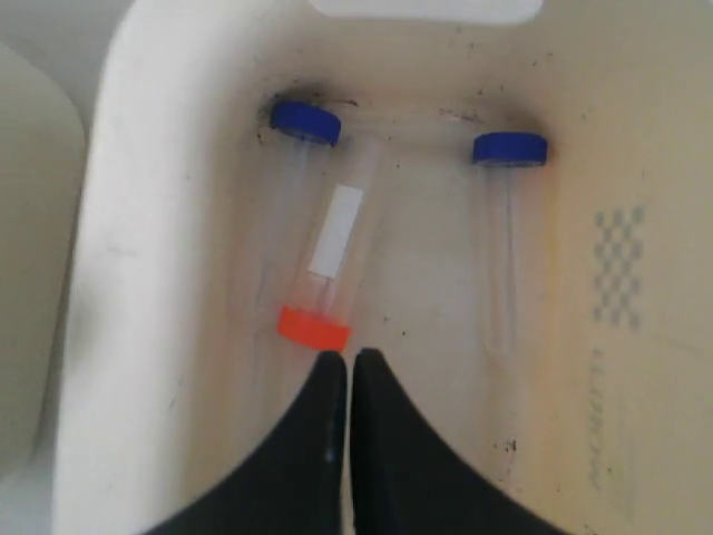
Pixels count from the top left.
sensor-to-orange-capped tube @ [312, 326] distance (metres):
0.26
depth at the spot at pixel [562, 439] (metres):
0.26
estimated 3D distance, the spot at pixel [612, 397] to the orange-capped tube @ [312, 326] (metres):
0.13
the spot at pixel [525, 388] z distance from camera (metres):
0.28
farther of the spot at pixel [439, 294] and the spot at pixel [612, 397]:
spot at pixel [439, 294]
